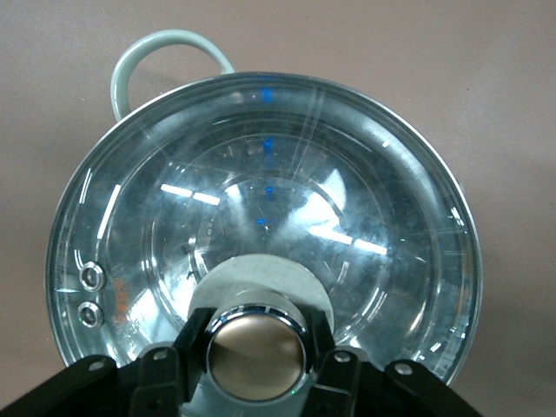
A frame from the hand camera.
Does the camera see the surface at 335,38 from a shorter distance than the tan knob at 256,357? No.
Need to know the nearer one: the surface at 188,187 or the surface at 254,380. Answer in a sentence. That would be the surface at 254,380.
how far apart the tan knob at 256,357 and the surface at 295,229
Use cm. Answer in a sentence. The distance is about 8.4 cm.
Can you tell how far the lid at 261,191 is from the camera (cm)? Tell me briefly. 19.6 cm, roughly.
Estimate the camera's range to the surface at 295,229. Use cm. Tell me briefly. Approximately 19.8 cm.
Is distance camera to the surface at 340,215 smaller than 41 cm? Yes.
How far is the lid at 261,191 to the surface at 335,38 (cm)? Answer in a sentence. They're about 17.9 cm apart.
